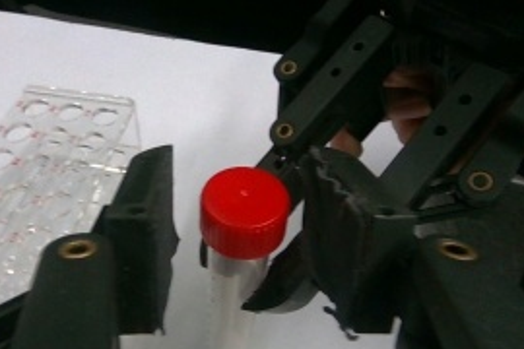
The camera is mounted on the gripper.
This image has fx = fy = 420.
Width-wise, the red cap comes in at 1.9 cm.
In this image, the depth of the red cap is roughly 9.7 cm.
